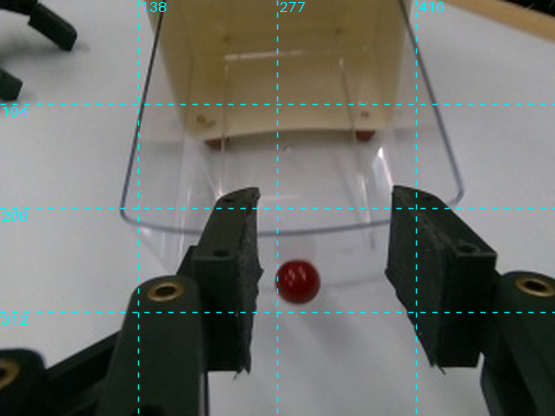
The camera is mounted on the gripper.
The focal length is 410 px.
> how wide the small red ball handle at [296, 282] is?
1.7 cm.
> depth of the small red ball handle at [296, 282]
14.4 cm.
